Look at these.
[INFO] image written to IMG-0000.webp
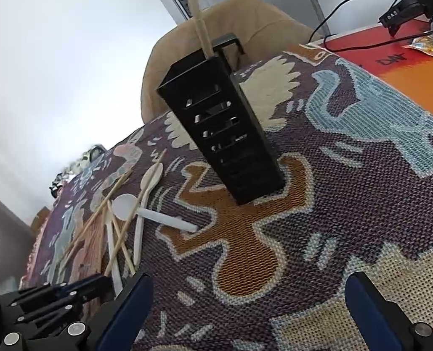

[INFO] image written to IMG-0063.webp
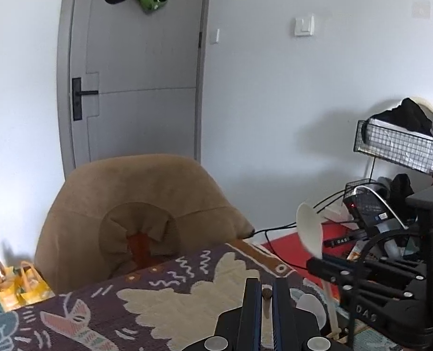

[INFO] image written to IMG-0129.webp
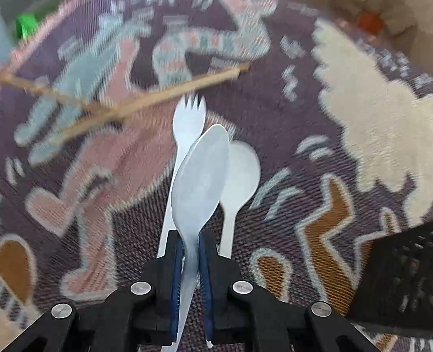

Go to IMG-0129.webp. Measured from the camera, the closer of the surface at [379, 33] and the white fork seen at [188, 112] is the white fork seen at [188, 112].
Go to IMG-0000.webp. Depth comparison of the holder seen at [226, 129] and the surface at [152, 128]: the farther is the surface at [152, 128].
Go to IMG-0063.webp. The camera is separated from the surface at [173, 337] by 40 centimetres.
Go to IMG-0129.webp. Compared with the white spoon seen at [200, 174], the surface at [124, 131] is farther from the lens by 7 centimetres.
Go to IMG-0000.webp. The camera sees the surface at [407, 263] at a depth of 11 centimetres.
